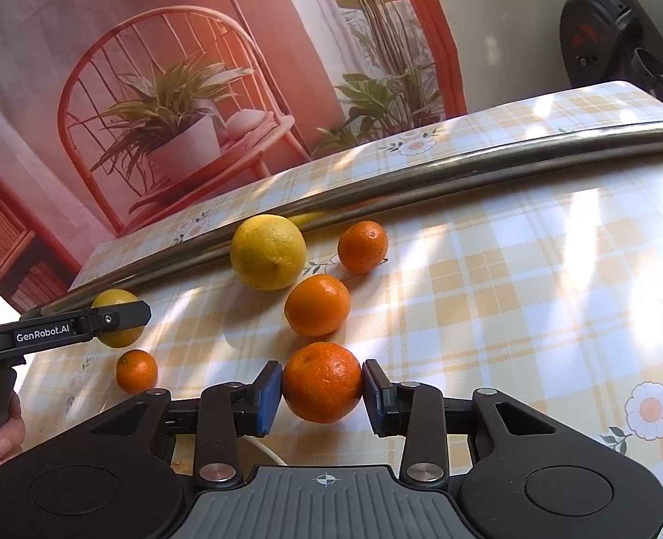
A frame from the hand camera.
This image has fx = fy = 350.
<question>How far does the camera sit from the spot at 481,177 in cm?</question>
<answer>roughly 24.1 cm</answer>
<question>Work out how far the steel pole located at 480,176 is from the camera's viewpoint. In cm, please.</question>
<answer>roughly 24.1 cm</answer>
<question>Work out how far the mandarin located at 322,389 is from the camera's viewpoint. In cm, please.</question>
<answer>roughly 12.4 cm</answer>
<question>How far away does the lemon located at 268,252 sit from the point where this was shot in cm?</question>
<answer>roughly 23.3 cm</answer>
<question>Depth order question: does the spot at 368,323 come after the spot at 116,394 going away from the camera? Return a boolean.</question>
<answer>false</answer>
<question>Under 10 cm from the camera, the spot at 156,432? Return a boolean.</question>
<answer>true</answer>
